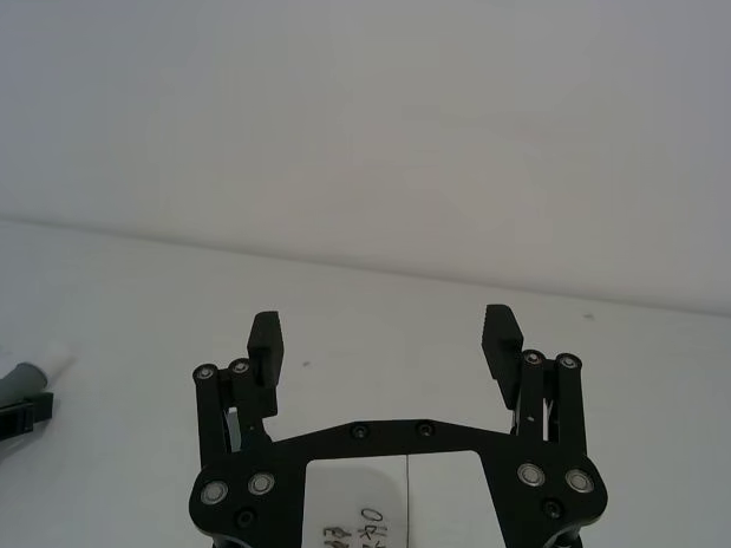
Question: Estimate the distance that separates the point at x=663, y=235 and the point at x=572, y=104. In cm, please. Tell me briefly.
Answer: approx 16.1 centimeters

Question: the point at x=69, y=468 or the point at x=644, y=155 nearer to camera
Tell me briefly.
Answer: The point at x=69, y=468, it seems.

Question: Estimate the camera's range to the point at x=663, y=235. In cm, please. Tell me briefly.
Answer: About 44.1 centimeters from the camera.

Question: How far into the scene is the point at x=572, y=104, counting from the camera? In cm, please. Tell me briefly.
Answer: About 39.1 centimeters from the camera.

Question: Between the point at x=8, y=395 and the point at x=291, y=240, which is further from where the shot was taken? Tell me briefly.
Answer: The point at x=291, y=240 is the farther one.

Question: Please tell me the depth of the point at x=67, y=399 as seen from the camera. In cm, please. Tell me briefly.
Answer: Somewhere near 33.7 centimeters.

